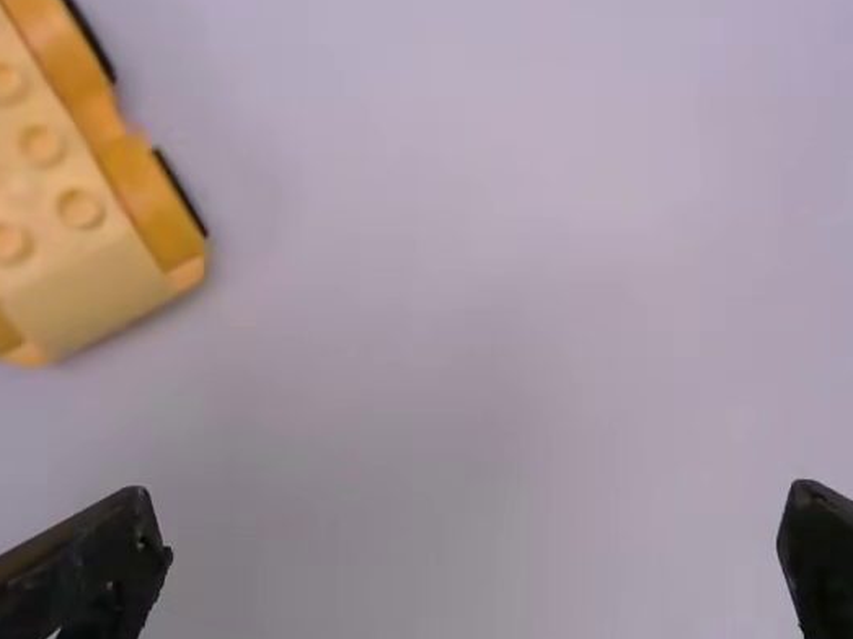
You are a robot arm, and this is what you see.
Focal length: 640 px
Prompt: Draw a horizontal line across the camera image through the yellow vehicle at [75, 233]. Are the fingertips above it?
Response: No.

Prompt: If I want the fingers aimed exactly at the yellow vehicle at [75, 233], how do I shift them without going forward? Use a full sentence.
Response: The in-plane displacement between the gripper axis and the yellow vehicle amounts to 8.7 cm to the left and 2.2 cm up.

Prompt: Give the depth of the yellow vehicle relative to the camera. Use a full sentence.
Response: From where the picture was taken, the yellow vehicle is about 13.9 cm away.

